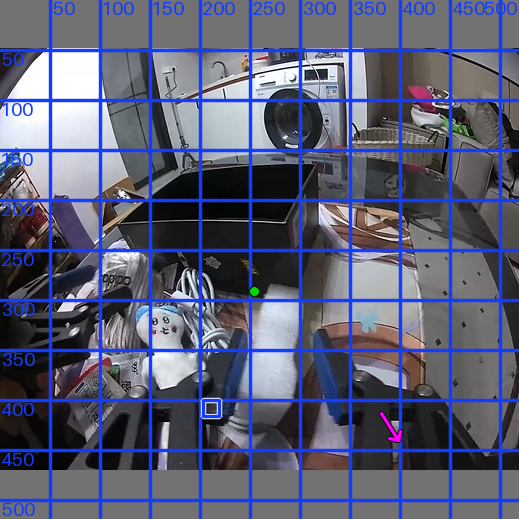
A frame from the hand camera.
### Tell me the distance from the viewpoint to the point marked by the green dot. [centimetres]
18.0

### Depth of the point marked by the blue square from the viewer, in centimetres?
6.3

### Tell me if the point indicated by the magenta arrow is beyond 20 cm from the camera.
Nope

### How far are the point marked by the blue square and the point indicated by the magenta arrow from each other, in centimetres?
11.2

